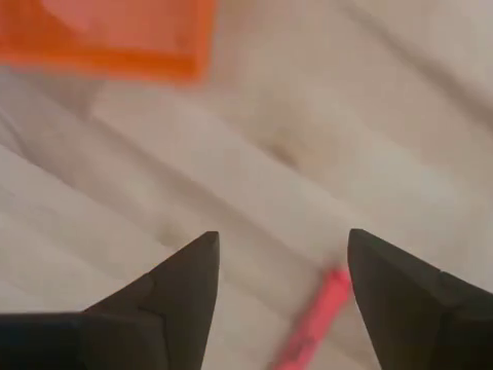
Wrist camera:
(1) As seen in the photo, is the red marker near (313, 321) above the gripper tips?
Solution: No.
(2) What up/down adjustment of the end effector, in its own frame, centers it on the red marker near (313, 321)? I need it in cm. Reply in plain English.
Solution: I'd say 10.8 cm down.
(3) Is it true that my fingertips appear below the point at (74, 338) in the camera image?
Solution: No.
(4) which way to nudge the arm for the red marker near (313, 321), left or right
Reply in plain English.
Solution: It's right for the red marker near (313, 321).
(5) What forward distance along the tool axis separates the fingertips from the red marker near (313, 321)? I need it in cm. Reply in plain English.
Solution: Still 8.2 cm.
